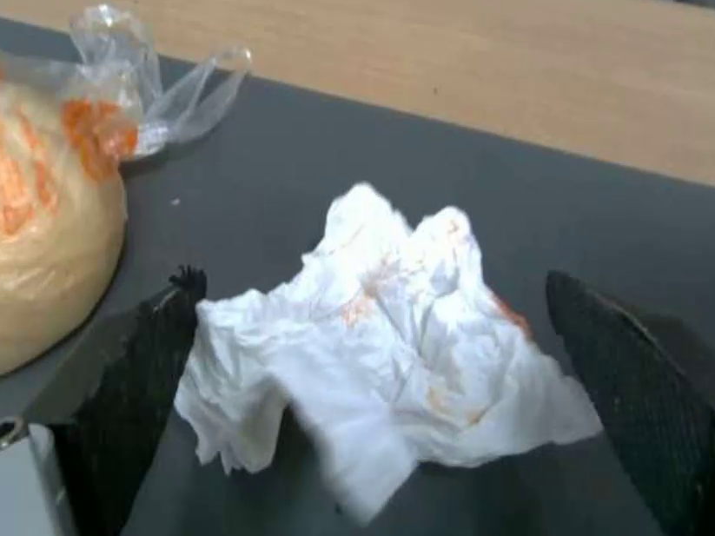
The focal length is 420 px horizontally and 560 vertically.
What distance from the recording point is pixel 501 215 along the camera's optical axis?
0.641 ft

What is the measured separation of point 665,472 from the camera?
0.082 metres

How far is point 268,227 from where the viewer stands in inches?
6.83

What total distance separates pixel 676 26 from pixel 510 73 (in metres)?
0.217

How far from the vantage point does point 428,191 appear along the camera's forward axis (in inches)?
7.87

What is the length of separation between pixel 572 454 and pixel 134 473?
123 millimetres

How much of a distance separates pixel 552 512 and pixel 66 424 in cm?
12.3

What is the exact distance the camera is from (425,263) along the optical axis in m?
0.131

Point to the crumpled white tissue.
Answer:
[392, 337]

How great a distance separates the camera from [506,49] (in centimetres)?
31.0

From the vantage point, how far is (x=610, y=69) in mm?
313

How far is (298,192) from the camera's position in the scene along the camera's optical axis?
188mm

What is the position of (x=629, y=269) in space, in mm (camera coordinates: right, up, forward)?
(118, -1, 185)

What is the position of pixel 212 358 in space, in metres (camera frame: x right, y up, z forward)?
(-0.040, -0.018, 0.114)

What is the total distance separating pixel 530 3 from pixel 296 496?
377 mm

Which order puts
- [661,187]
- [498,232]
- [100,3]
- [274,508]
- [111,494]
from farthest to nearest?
[100,3], [661,187], [498,232], [274,508], [111,494]

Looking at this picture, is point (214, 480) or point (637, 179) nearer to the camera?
point (214, 480)

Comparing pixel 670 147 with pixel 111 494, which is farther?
pixel 670 147
